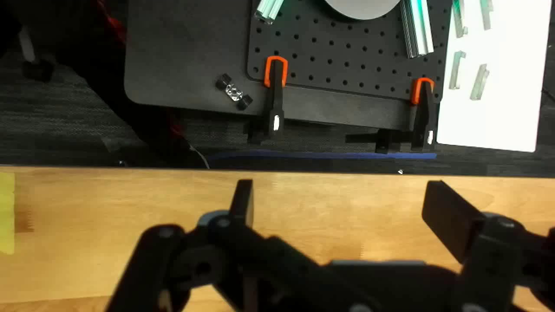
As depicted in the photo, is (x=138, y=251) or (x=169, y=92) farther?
(x=169, y=92)

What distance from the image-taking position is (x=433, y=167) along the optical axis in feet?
4.571

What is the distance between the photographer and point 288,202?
418 mm

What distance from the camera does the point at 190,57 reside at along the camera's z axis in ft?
1.293

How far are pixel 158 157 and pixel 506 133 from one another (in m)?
0.961

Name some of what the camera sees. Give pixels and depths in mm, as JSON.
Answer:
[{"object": "white panel", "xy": [494, 78], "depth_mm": 514}]

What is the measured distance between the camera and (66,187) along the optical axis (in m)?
0.354

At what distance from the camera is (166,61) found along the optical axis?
0.388 meters

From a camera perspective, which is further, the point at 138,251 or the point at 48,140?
the point at 48,140

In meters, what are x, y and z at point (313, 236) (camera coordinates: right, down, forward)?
(0.047, 0.107, 0.429)

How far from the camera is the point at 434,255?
47.8 centimetres

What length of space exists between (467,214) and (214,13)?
0.373 meters

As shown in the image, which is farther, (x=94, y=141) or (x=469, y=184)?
(x=94, y=141)

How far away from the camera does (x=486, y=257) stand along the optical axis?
8.9 centimetres

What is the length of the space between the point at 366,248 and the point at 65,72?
104.4 centimetres

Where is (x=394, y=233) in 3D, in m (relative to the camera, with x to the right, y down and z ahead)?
(0.167, 0.110, 0.459)

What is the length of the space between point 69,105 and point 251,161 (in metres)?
0.616

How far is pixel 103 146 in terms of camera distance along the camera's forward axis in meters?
1.041
